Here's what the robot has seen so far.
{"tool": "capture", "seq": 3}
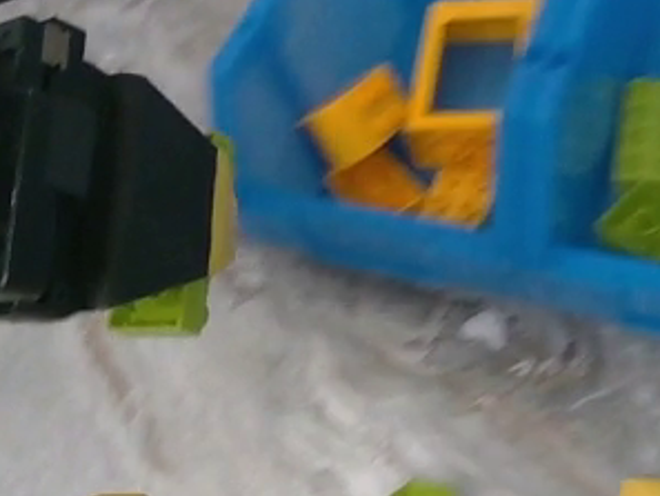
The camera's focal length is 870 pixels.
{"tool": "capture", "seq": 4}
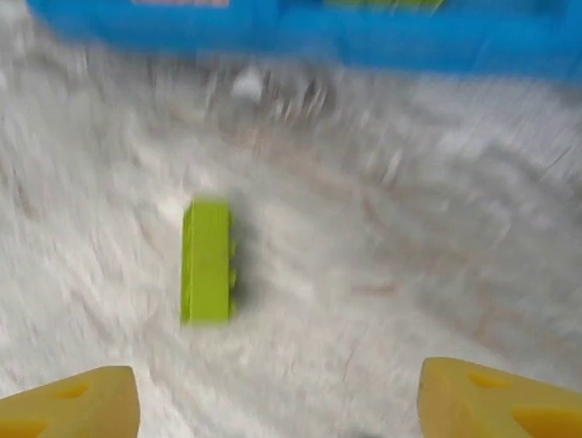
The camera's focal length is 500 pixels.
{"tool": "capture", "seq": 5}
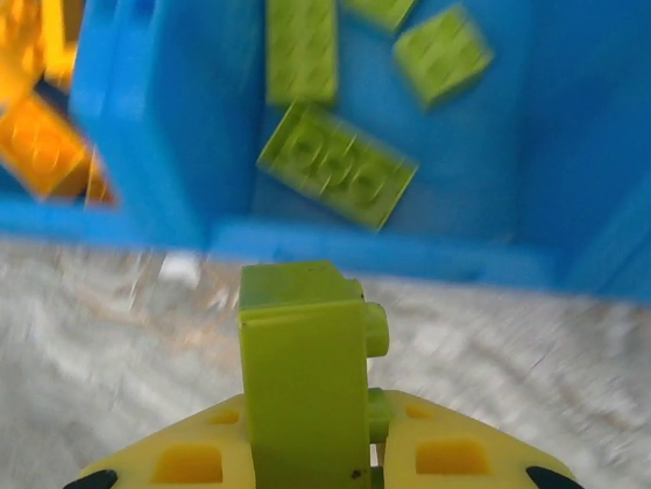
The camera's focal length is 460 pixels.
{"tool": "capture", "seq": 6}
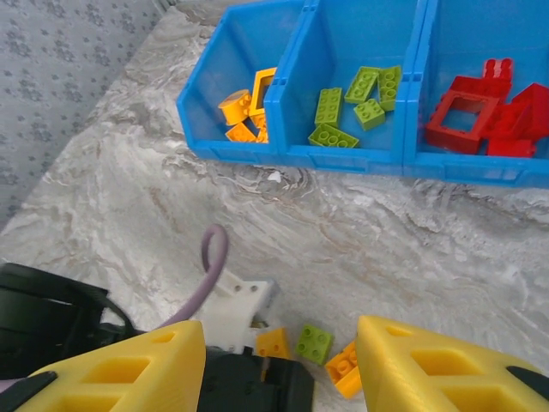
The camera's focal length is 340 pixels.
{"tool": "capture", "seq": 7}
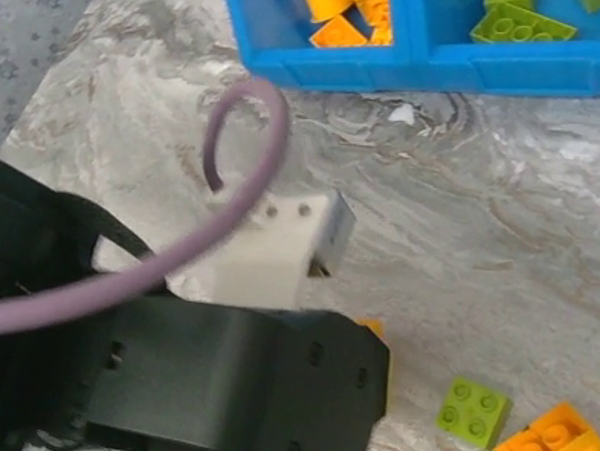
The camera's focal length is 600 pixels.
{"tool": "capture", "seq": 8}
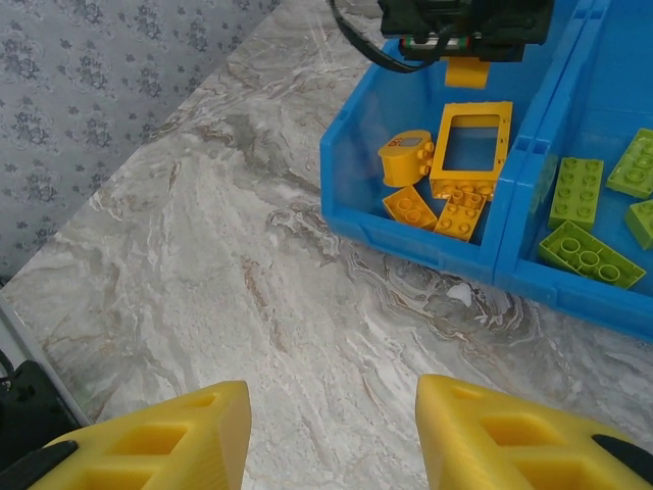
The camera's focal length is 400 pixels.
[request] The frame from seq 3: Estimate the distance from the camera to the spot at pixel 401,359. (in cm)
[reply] 41.3
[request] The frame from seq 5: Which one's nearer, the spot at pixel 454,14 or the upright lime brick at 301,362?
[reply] upright lime brick at 301,362
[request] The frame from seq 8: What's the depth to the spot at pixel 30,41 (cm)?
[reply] 50.5
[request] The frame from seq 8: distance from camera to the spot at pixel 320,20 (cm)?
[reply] 62.8
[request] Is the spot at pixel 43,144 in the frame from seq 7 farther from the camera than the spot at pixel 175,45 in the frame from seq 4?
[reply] Yes.
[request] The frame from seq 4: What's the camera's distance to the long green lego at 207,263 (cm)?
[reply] 24.8
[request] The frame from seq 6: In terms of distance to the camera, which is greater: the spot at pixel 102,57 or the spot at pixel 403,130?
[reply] spot at pixel 102,57
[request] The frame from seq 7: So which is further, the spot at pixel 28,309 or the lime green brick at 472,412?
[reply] lime green brick at 472,412
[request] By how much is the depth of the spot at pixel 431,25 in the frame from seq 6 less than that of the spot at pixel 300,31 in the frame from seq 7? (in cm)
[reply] 17.4
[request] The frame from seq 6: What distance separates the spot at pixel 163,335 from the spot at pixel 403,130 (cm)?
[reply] 32.9
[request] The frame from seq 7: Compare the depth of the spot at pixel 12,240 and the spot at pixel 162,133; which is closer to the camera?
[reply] spot at pixel 12,240
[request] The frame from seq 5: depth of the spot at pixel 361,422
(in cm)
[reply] 7.0
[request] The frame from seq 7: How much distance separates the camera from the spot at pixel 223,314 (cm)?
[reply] 14.8
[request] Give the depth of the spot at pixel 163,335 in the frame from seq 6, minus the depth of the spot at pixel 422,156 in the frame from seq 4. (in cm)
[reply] -19.1
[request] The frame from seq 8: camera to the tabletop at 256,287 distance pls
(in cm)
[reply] 40.8
